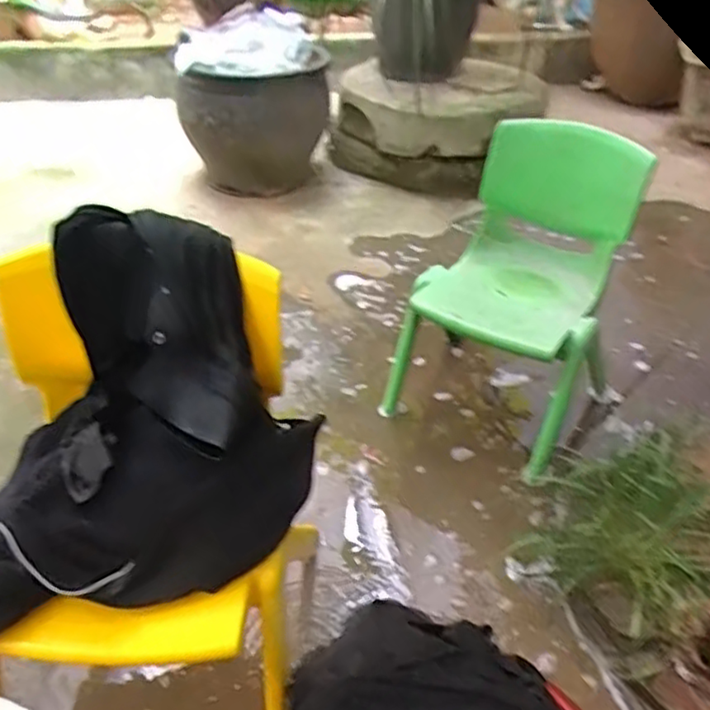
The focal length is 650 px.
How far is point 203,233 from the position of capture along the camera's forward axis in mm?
643

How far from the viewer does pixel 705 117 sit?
78.81 inches

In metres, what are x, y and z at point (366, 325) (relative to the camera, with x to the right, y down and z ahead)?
(0.026, -0.063, 1.400)

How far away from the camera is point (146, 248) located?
657 mm

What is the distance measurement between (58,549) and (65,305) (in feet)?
0.84

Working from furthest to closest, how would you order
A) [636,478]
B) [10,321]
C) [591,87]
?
[591,87]
[636,478]
[10,321]

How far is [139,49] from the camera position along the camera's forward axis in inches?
96.77

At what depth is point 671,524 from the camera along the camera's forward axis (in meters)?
0.91

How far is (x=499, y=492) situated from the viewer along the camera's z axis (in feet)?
3.42

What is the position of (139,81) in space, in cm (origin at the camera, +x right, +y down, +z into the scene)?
(-79.9, -101.3, 241.9)

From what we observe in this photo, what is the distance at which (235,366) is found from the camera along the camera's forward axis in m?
0.64

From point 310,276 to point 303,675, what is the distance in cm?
101.9

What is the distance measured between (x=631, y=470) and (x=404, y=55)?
4.428 ft

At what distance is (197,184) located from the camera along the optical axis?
1887mm

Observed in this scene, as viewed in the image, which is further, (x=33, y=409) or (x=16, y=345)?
(x=33, y=409)

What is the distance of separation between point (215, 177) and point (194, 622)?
148.3 cm

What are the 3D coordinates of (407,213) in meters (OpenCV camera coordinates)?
(0.133, -0.360, 1.659)

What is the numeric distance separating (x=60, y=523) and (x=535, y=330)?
693 mm

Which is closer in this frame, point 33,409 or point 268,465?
point 268,465

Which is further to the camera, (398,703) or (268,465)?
(268,465)

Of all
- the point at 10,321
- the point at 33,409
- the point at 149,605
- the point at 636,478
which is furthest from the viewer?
the point at 33,409

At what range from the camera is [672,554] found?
34.91 inches

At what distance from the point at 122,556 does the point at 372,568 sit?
0.46 metres
